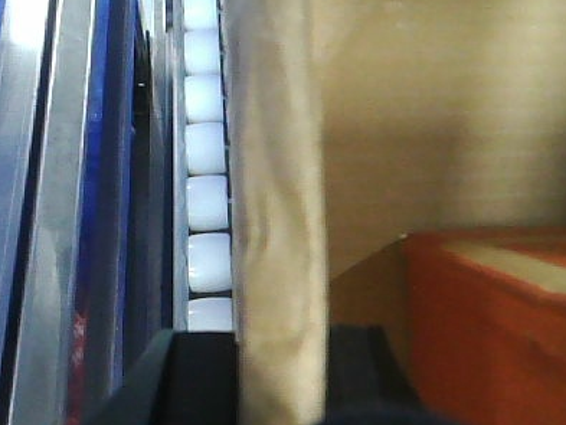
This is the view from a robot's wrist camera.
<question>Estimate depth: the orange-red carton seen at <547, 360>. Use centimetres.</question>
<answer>17.7 centimetres or so.</answer>
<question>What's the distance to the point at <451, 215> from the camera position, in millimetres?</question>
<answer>Close to 275 millimetres.</answer>
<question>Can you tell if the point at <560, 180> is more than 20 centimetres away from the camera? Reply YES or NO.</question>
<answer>YES.</answer>
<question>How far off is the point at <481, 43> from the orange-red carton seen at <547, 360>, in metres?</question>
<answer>0.140 metres or so.</answer>
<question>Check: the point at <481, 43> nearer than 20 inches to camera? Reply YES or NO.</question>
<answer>YES.</answer>
